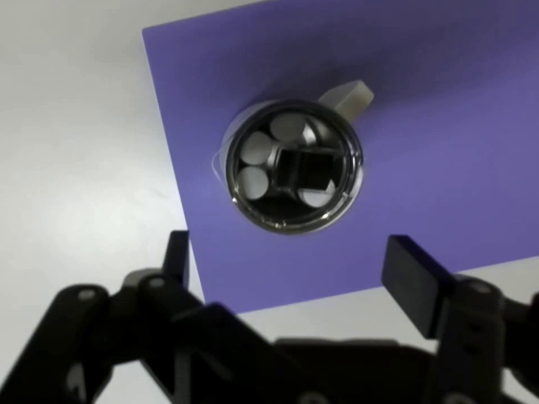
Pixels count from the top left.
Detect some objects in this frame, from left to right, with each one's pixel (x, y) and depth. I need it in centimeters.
1. white cylinder: [253, 182], 26.2 cm
2. white cylinder: [257, 150], 25.9 cm
3. white cylinder: [287, 128], 25.4 cm
4. white cylinder: [314, 199], 26.0 cm
5. metal mug: [331, 116], 24.6 cm

